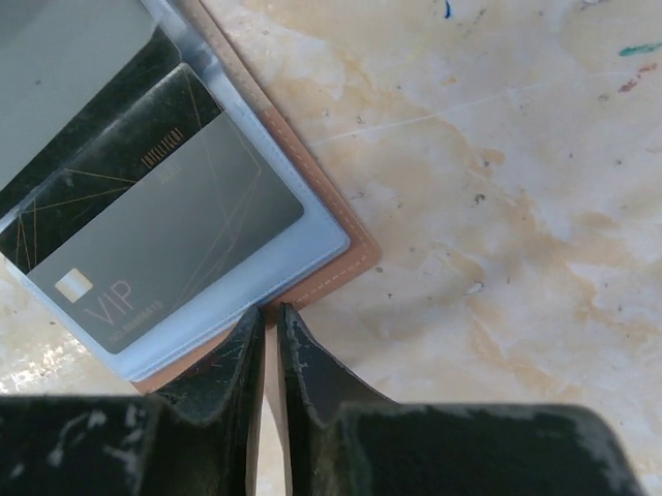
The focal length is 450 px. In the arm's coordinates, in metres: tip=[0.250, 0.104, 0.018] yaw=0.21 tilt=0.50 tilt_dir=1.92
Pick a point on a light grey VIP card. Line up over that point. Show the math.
Light grey VIP card: pixel (207, 209)
Spot straight below the gripper: (272, 303)
Offset right in the image: about -0.018 m
Offset up in the image: about 0.037 m
Image right, in the arm's axes = (cos(yaw), sin(yaw)) = (cos(0.21), sin(0.21)) = (0.978, 0.208)
Image up, in the arm's axes = (-sin(yaw), cos(yaw)) = (-0.208, 0.978)
Move = offset right * image right + offset up * image up = -0.018 * (0.978, 0.208) + 0.037 * (-0.208, 0.978) = (-0.025, 0.032) m
Goal = tip + move = (0.250, 0.104) + (-0.025, 0.032) = (0.225, 0.136) m
Length of the move = sqrt((-0.025)^2 + 0.032^2) = 0.041 m
Lined up before moving (within 0.02 m)? 0.041 >= 0.02, so no
